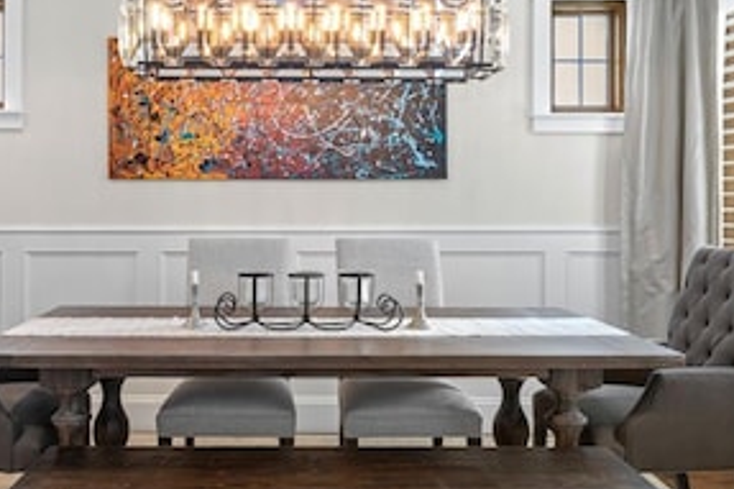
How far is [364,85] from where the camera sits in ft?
16.2

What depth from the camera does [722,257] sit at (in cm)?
364

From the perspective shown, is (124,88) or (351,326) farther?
(124,88)

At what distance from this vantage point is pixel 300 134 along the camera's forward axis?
16.3 ft

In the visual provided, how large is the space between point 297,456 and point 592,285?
2723mm

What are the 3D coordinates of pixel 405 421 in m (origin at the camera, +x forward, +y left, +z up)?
(3.37, -0.13, -0.61)

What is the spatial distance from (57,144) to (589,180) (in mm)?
2857

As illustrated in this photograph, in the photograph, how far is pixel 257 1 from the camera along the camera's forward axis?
3.35 m

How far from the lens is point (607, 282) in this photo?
522 cm

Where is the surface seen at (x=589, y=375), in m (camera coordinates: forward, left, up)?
(3.04, -0.68, -0.40)

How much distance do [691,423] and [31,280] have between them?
331 cm

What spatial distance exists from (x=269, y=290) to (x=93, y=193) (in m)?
1.33

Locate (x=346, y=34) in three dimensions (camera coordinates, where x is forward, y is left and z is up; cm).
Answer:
(339, 8, 76)

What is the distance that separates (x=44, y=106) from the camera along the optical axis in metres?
4.85

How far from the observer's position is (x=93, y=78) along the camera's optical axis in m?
4.86

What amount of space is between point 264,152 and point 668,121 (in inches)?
81.1

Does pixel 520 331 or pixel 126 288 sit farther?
pixel 126 288

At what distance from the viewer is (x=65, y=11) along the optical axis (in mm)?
4831

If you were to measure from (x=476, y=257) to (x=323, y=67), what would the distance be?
6.54 ft

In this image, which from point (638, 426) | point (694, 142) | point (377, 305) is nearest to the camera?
point (638, 426)

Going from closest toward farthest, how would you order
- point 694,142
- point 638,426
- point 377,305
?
point 638,426
point 377,305
point 694,142

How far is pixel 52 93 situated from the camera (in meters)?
4.85

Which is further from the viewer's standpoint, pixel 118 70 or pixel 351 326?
pixel 118 70
